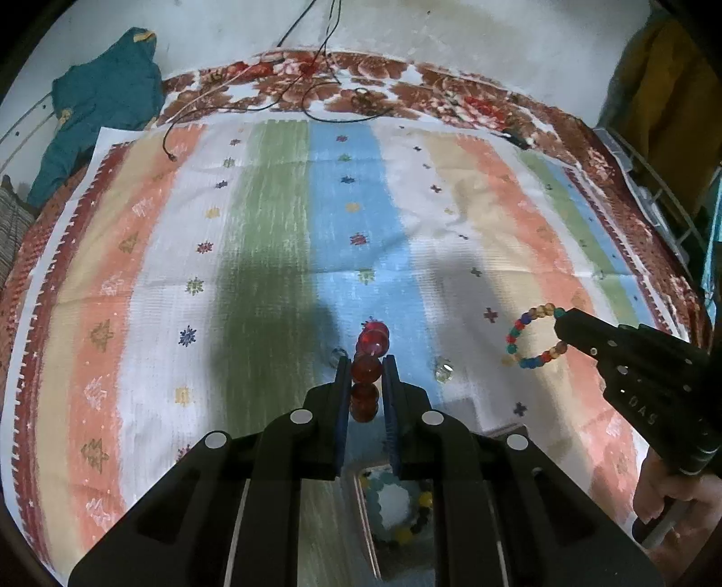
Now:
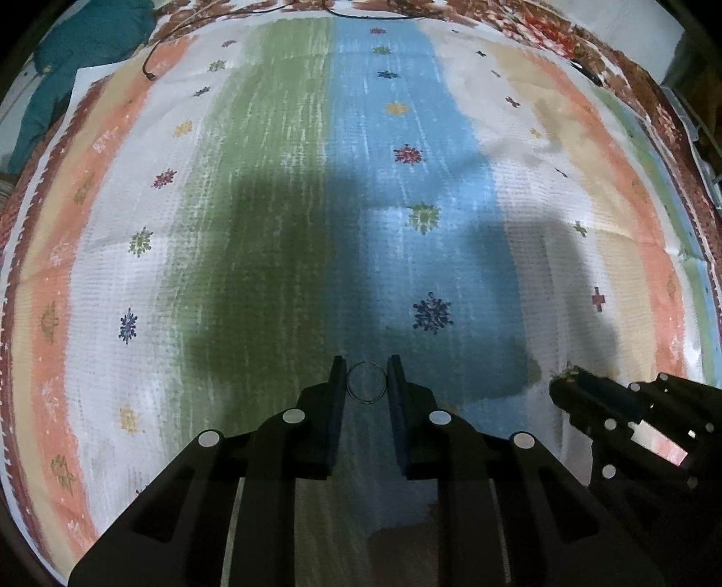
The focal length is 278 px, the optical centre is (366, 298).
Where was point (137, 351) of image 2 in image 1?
[196, 350]
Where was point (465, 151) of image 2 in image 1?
[394, 234]
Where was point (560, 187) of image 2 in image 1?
[460, 247]
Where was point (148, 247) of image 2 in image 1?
[201, 290]
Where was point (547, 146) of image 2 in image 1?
[456, 219]
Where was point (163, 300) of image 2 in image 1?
[216, 321]
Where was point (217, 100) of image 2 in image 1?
[235, 194]
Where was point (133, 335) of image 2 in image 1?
[193, 341]
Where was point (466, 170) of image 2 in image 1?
[393, 246]
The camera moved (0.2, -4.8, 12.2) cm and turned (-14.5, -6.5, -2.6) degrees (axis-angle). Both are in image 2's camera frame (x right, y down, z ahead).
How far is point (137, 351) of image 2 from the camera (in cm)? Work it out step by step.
Match in image 1: (196, 350)
Lens distortion: too large to triangulate
Depth ≈ 12.2 cm
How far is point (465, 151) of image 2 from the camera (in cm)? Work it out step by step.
Match in image 1: (394, 234)
Lens distortion: too large to triangulate
Depth ≈ 17.8 cm
